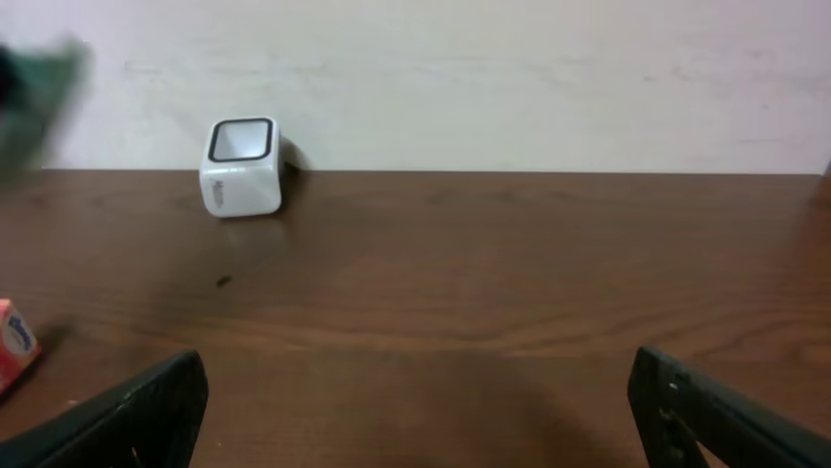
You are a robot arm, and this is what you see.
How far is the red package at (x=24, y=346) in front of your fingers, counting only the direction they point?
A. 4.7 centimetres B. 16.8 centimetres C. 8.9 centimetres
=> B
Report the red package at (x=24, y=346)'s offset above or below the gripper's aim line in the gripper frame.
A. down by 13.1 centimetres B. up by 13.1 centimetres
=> A
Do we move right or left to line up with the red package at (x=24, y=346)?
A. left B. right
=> A
